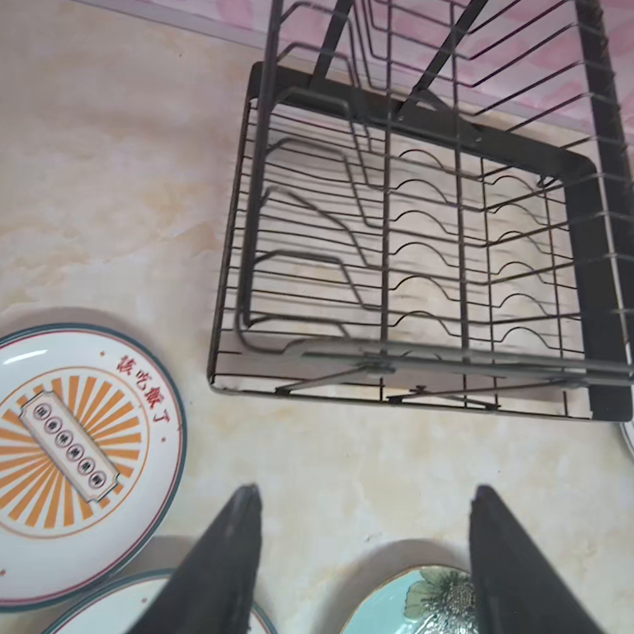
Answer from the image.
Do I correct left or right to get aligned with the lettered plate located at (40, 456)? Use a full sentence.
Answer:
The lettered plate located at (40, 456) lies to the gripper's left.
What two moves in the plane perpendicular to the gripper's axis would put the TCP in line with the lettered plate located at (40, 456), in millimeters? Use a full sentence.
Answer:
The gripper should go 238 millimeters to the left and 168 millimeters down.
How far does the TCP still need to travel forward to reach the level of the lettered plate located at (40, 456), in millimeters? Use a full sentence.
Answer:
In the pointing direction, the distance still to close between the jaws and the lettered plate located at (40, 456) is 157 millimeters.
